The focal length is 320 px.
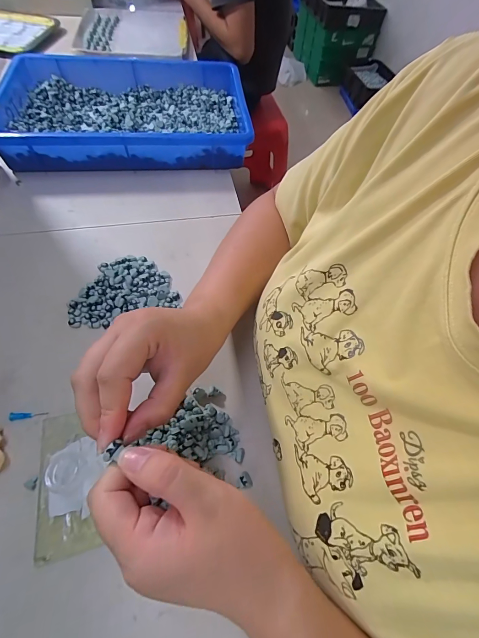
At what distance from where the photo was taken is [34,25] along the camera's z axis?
73.6 cm

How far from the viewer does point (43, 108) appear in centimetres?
53.6

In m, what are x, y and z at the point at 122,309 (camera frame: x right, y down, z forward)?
(-0.127, -0.012, 0.363)

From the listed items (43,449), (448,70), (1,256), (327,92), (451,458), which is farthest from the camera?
(327,92)

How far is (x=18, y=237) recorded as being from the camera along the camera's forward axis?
0.423 m

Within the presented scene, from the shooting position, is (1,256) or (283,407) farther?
(1,256)

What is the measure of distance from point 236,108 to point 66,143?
0.295 metres

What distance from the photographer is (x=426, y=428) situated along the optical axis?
0.164 metres

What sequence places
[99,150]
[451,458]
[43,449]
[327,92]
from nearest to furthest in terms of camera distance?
[451,458] → [43,449] → [99,150] → [327,92]

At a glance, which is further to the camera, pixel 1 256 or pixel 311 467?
pixel 1 256

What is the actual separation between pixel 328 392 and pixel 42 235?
0.411 meters

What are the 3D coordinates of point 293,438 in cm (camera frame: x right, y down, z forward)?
(3.9, 8.4, 23.1)

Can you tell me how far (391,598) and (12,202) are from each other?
1.871ft

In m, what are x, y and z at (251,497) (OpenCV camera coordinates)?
(0.011, 0.149, 0.281)

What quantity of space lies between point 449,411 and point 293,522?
132 millimetres

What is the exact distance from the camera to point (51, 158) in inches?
18.40

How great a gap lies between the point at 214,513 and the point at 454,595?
11.7 centimetres

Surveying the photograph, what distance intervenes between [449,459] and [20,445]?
0.329 metres

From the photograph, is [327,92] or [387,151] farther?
[327,92]

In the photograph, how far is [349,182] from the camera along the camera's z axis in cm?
23.5

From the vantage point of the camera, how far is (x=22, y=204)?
17.80 inches

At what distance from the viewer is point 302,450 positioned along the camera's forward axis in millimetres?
223

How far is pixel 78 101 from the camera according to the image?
567mm
